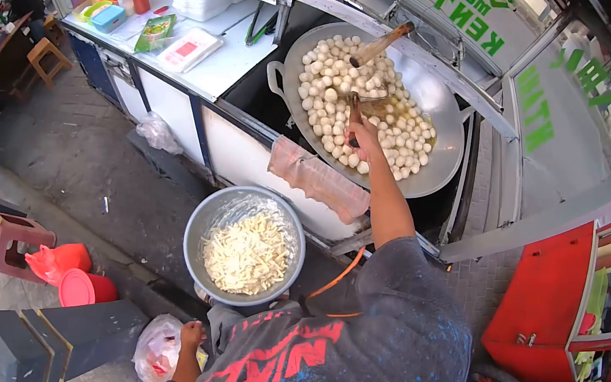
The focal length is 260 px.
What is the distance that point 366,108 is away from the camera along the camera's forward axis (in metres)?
0.899

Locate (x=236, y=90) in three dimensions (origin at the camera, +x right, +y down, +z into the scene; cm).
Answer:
(-20.1, -30.5, 71.9)

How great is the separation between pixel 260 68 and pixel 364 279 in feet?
2.283

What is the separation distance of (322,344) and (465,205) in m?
0.696

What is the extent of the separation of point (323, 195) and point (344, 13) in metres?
0.512

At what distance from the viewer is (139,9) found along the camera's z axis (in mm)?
706

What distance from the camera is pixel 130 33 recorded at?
65.4 centimetres

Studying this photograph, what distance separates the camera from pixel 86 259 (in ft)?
3.172

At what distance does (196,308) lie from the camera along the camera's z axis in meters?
1.219

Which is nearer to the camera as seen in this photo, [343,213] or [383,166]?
[383,166]

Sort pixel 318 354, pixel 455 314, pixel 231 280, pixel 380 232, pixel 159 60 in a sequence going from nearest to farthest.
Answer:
1. pixel 455 314
2. pixel 318 354
3. pixel 380 232
4. pixel 159 60
5. pixel 231 280

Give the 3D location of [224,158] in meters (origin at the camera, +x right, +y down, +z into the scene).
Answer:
(-0.322, -0.132, 1.000)

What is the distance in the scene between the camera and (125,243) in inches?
51.87

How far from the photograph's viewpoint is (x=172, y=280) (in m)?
1.293

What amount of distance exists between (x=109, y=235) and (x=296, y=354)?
5.402 ft

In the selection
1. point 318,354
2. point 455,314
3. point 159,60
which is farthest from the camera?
point 159,60

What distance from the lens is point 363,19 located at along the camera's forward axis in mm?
561

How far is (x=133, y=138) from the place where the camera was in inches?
37.90

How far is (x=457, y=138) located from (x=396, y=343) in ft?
2.803

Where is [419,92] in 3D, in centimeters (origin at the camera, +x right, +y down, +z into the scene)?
(48.5, -40.2, 94.7)

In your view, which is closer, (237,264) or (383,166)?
(383,166)

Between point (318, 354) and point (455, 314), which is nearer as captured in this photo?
point (455, 314)

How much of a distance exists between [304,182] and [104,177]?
1568mm
